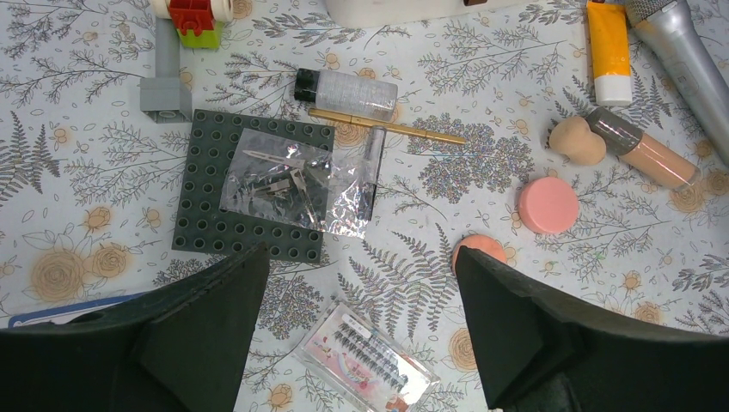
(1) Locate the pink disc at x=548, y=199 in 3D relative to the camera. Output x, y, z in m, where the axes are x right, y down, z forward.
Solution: [0.174, -0.010, 0.352]
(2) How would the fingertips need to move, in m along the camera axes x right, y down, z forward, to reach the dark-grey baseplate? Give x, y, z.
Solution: [-0.129, 0.000, 0.166]
